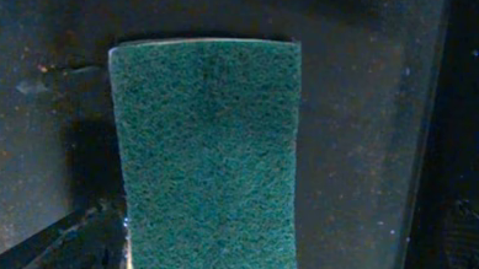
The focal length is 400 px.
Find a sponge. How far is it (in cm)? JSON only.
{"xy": [207, 162], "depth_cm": 12.9}
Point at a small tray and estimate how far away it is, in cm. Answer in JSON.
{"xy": [429, 3], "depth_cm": 16.8}
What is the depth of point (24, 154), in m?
0.128
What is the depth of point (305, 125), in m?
0.155
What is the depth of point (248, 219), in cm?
13.3
